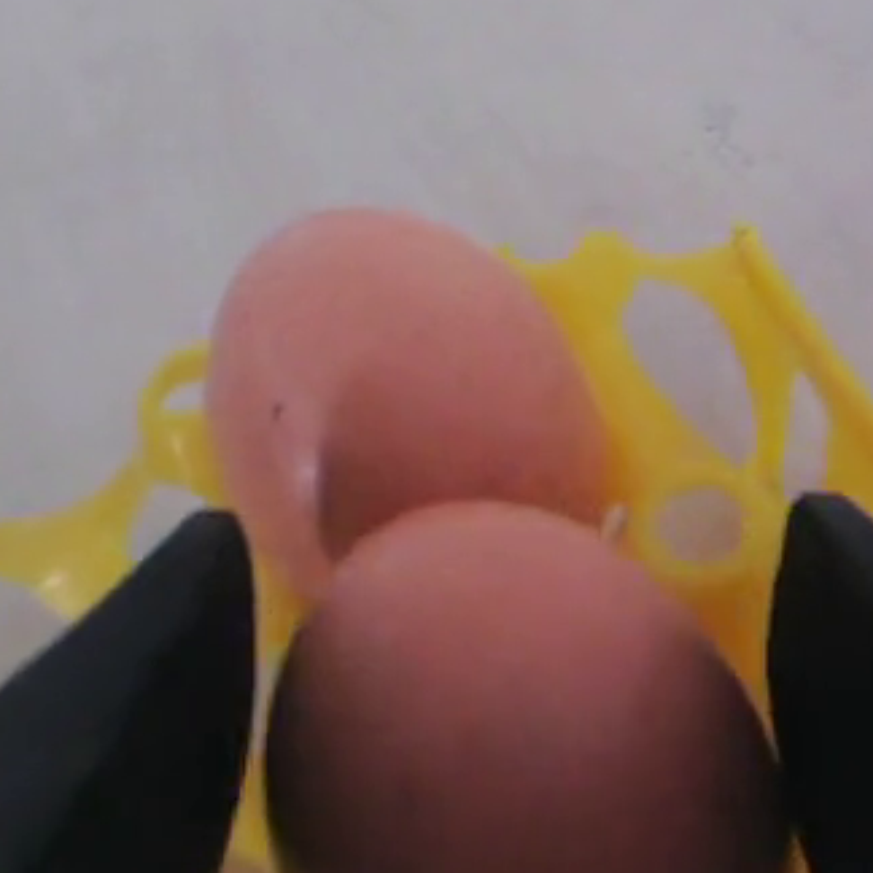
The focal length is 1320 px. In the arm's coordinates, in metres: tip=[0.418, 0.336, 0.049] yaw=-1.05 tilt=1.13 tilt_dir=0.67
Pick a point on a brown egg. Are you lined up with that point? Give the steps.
Brown egg: at (515, 753)
Going straight down, the gripper lands at: (515, 600)
Offset right in the picture ≈ 0.006 m
Offset up in the picture ≈ -0.020 m
Picture right, in the arm's axes = (cos(yaw), sin(yaw)) = (cos(-1.05), sin(-1.05)) = (0.498, -0.867)
Picture up, in the arm's axes = (-sin(yaw), cos(yaw)) = (0.867, 0.498)
Move = offset right × picture right + offset up × picture up = 0.006 × (0.498, -0.867) + (-0.020) × (0.867, 0.498) = (-0.014, -0.015) m
Goal = tip + move = (0.418, 0.336) + (-0.014, -0.015) = (0.404, 0.321) m
Length of the move = √((-0.014)² + (-0.015)²) = 0.021 m
Lined up (within 0.02 m)? 0.021 ≥ 0.02, so no
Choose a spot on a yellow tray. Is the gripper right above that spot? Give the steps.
Yellow tray: at (755, 313)
Going straight down, the gripper lands at: (515, 600)
Offset right in the picture ≈ 0.023 m
Offset up in the picture ≈ 0.074 m
Picture right, in the arm's axes = (cos(yaw), sin(yaw)) = (cos(-1.05), sin(-1.05)) = (0.498, -0.867)
Picture up, in the arm's axes = (-sin(yaw), cos(yaw)) = (0.867, 0.498)
Move = offset right × picture right + offset up × picture up = 0.023 × (0.498, -0.867) + 0.074 × (0.867, 0.498) = (0.076, 0.017) m
Goal = tip + move = (0.418, 0.336) + (0.076, 0.017) = (0.494, 0.353) m
Length of the move = √(0.076² + 0.017²) = 0.078 m
Lined up (within 0.02 m)? 0.078 ≥ 0.02, so no
